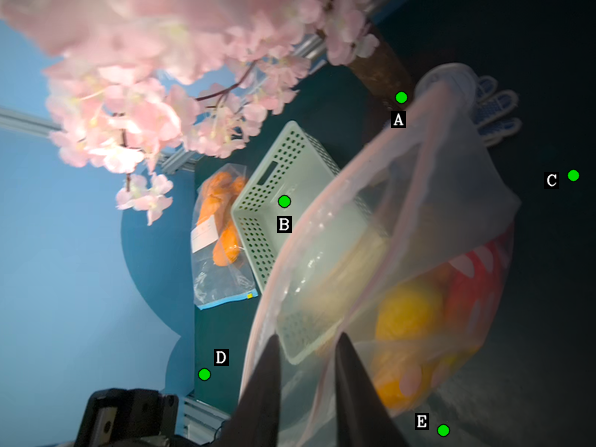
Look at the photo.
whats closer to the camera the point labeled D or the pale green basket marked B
pale green basket marked B
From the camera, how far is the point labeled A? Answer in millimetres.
365
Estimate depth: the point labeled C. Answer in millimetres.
281
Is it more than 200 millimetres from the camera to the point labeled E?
yes
